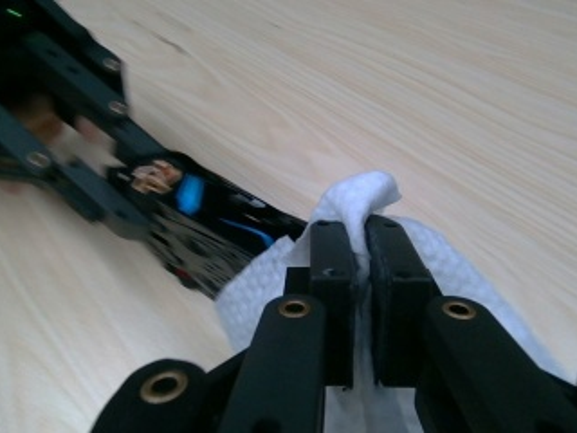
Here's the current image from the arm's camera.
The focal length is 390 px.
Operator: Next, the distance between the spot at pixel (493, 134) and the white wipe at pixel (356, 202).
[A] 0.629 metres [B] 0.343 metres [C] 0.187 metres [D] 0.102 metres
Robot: C
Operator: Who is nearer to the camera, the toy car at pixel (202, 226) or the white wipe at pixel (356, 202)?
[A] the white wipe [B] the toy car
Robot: A
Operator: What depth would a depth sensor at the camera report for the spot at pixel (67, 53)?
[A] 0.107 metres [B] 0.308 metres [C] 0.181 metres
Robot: C
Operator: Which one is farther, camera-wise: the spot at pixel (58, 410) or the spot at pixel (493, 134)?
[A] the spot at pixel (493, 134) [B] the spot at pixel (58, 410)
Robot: A
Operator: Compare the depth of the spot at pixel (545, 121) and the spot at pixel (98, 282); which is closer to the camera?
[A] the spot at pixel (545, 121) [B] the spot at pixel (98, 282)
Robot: B
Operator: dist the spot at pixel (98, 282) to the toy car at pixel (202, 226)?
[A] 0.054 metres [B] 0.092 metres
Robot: B
